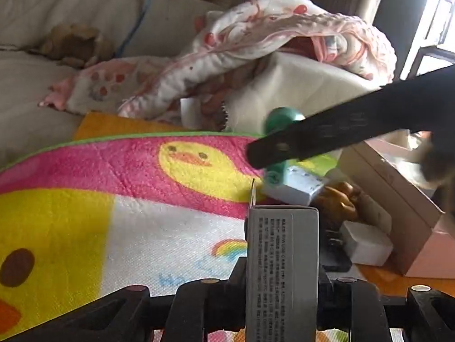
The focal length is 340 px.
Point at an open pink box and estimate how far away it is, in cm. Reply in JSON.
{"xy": [423, 238], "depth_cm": 26.5}
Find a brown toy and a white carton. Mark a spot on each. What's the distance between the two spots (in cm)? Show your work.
Brown toy: pixel (337, 196), depth ≈ 30.8 cm
White carton: pixel (281, 270), depth ≈ 9.5 cm
Gap in the image plane ≈ 5.7 cm
Depth gap = 30.8 - 9.5 = 21.3 cm
Distance = sqrt(gap in the image plane^2 + depth gap^2) = sqrt(5.7^2 + 21.3^2) = 22.0 cm
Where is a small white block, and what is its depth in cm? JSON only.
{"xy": [365, 247], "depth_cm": 26.9}
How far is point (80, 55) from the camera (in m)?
0.730
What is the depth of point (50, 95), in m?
0.541
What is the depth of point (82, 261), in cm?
16.7
